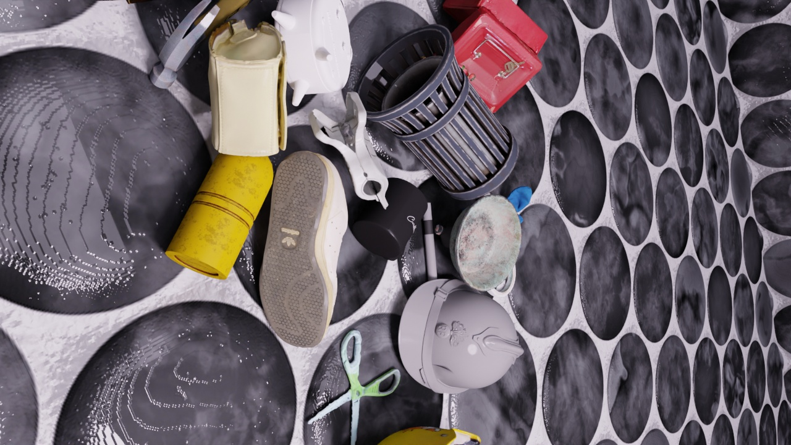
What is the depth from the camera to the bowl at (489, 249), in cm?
92.3
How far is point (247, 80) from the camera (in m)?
0.577
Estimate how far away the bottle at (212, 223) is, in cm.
63.7
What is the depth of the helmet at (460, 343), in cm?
89.1
